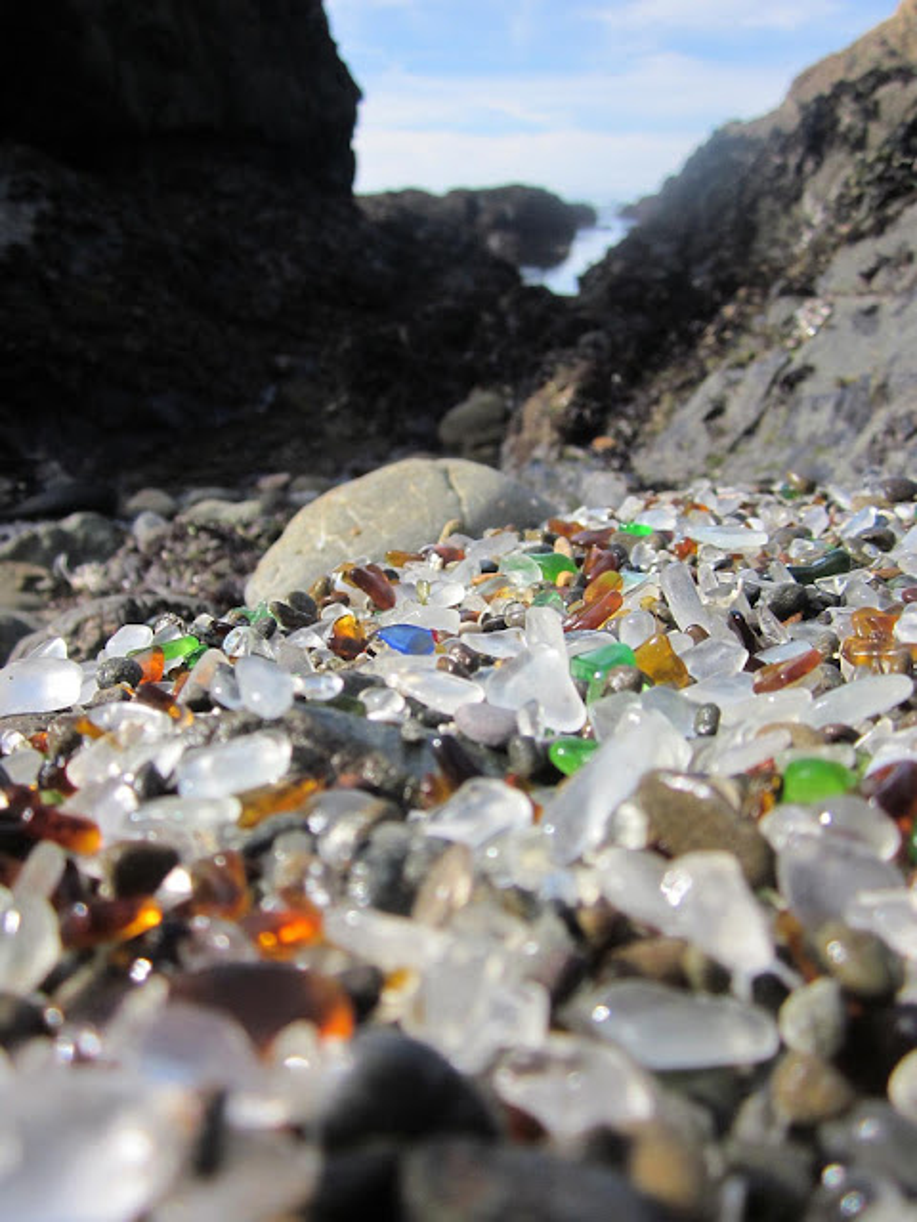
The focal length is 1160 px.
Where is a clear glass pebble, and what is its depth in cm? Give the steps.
Pixel: (679, 1026)
Opposite edges: (577, 1009), (778, 1043)
Size in the image = sqrt((778 - 577)**2 + (1043 - 1009)**2) = 204 px
Physical size ~ 1.8 cm
Depth = focal length * physical size / size in the image = 1160 * 1.8 / 204 = 10.2 cm
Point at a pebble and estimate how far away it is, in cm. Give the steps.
Pixel: (400, 1096)
Opposite edges: (331, 1093), (482, 1098)
Size in the image = sqrt((482 - 331)**2 + (1098 - 1093)**2) = 151 px
Physical size ~ 1.2 cm
Depth = focal length * physical size / size in the image = 1160 * 1.2 / 151 = 9.2 cm
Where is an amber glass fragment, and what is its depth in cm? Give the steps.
Pixel: (270, 997)
Opposite edges: (172, 982), (352, 1012)
Size in the image = sqrt((352 - 172)**2 + (1012 - 982)**2) = 182 px
Physical size ~ 1.6 cm
Depth = focal length * physical size / size in the image = 1160 * 1.6 / 182 = 10.2 cm
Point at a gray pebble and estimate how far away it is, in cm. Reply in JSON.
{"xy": [858, 961], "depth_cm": 10.6}
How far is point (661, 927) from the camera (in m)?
0.113
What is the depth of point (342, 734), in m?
0.150
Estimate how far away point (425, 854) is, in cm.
12.1
